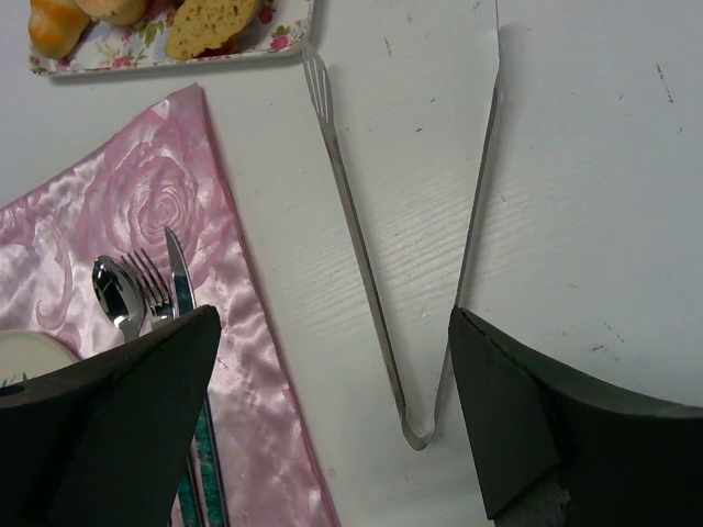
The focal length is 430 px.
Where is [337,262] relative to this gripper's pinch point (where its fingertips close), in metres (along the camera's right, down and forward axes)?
(-0.003, -0.021, 0.146)

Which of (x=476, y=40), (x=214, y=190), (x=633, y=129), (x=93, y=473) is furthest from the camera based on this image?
(x=214, y=190)

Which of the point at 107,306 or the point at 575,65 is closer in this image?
the point at 575,65

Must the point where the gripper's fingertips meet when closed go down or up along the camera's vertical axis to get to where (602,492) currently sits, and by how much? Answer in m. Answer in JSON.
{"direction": "down", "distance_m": 0.017}

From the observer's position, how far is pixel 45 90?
41.4 centimetres

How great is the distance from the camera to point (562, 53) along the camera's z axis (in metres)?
0.26

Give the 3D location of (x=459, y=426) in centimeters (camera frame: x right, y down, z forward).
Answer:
(6.5, 9.4, 25.8)

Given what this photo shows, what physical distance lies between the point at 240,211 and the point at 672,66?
0.951ft

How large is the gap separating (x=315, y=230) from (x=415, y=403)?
0.13m

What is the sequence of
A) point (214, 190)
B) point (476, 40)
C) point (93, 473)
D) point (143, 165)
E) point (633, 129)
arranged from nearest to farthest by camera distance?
point (93, 473) → point (633, 129) → point (476, 40) → point (214, 190) → point (143, 165)

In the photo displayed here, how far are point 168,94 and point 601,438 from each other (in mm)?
397

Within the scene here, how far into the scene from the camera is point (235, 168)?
0.33 metres

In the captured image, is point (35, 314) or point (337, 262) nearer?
point (337, 262)

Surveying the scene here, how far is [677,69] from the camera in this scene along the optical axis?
24.3 centimetres

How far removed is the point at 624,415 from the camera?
6.1 centimetres

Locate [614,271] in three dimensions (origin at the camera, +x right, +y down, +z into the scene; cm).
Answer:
(14.8, 0.1, 24.1)

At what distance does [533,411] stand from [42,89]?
0.52 metres

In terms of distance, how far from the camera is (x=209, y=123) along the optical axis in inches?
13.55

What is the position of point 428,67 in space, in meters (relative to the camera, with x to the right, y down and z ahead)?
(0.052, -0.138, 0.291)

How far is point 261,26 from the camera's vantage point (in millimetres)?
336

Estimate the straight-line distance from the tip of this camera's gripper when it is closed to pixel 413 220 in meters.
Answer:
0.15

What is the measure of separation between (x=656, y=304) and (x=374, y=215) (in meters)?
0.17

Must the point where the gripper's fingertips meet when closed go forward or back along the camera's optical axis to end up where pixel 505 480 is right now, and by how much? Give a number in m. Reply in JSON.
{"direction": "back", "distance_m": 0.052}

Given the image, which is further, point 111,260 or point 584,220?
point 111,260

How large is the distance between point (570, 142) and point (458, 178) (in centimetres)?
6.8

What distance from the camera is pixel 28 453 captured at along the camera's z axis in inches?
2.49

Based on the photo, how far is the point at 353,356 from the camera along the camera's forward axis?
285mm
